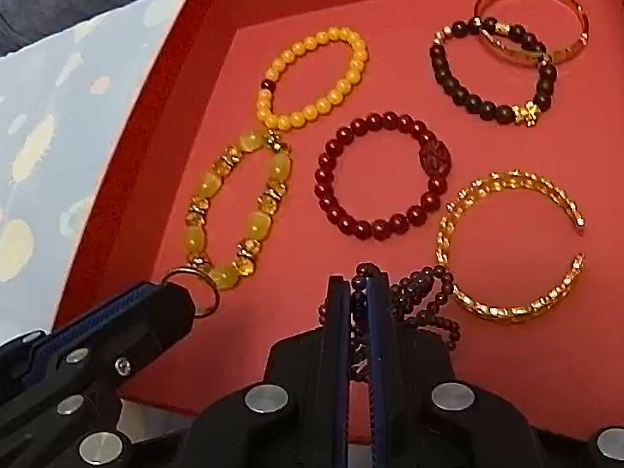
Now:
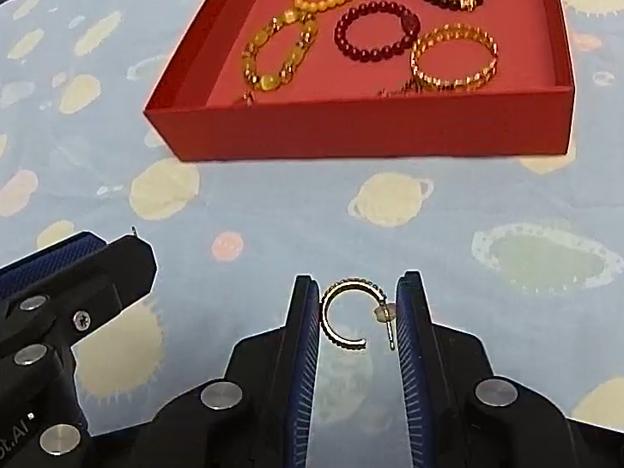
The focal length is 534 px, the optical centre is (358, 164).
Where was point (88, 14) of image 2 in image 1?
[29, 113]
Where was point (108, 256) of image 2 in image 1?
moved
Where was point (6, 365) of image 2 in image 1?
on the gripper
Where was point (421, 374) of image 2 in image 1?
on the gripper
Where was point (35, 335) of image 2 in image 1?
on the gripper
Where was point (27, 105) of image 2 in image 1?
out of view
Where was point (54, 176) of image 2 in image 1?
out of view
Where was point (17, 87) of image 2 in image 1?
out of view
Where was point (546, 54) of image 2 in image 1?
out of view
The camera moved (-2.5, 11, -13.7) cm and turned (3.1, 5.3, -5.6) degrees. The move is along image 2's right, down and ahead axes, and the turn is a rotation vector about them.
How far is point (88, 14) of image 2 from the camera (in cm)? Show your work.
In image 1: (29, 113)
Lens distortion: too large to triangulate
Depth by eye ≈ 51.3 cm
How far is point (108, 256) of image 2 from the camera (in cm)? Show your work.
In image 1: it moved, so can't triangulate
Depth by eye ≈ 13.3 cm
